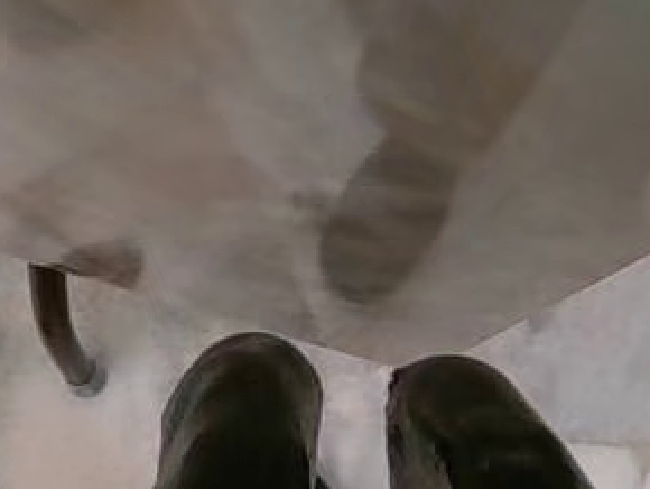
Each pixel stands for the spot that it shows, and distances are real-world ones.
<question>Checking: how far is the point at (214, 70) from the point at (534, 133)? Reply in plain English.</question>
<answer>About 45 mm, straight-line.</answer>
<question>Relative to the point at (247, 106), how far back does the point at (19, 476) sit? Reply in plain English.</question>
<answer>by 479 mm</answer>
<question>Between the point at (95, 344) and the point at (214, 70), which is at greater depth? Reply in plain English.</question>
<answer>Probably the point at (95, 344).</answer>
<question>Depth to the point at (534, 133), please. Reply in plain English.</question>
<answer>I'd say 129 mm.</answer>
<question>does the camera sit more than 200 mm from the point at (180, 86)</question>
<answer>Nope.</answer>
<question>Find the distance between the point at (514, 122) and the camera. Reply in plain English.</question>
<answer>Around 128 mm.</answer>
